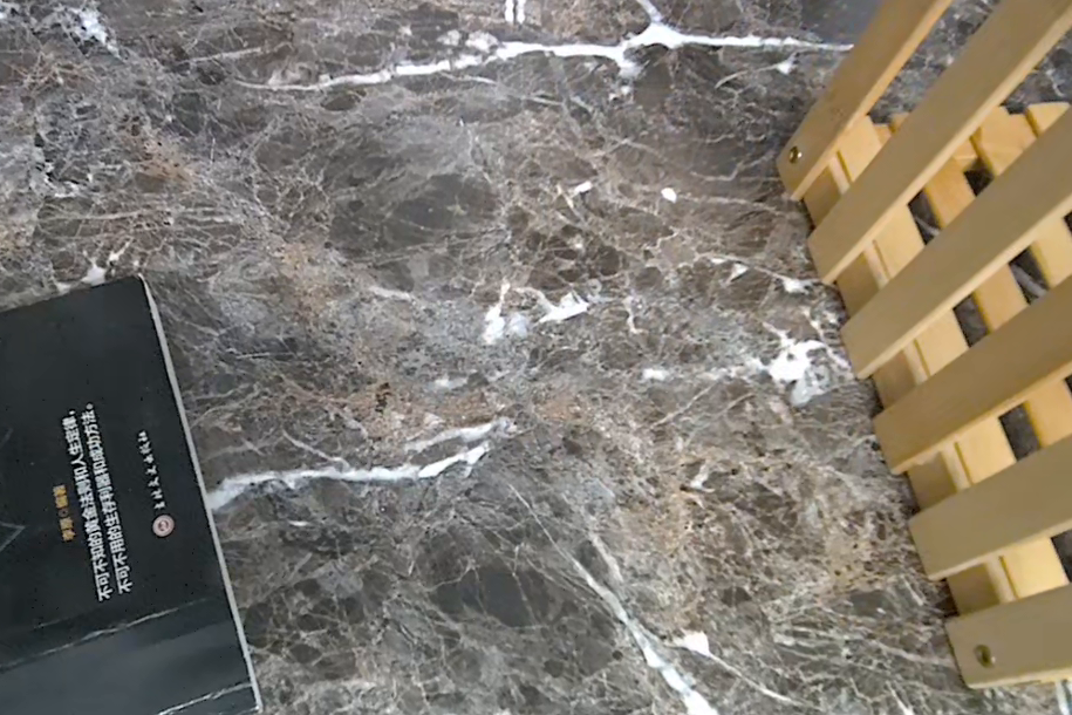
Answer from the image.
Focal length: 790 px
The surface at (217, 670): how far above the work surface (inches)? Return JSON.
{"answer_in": 0.6}
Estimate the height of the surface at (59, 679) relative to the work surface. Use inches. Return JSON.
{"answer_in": 0.7}
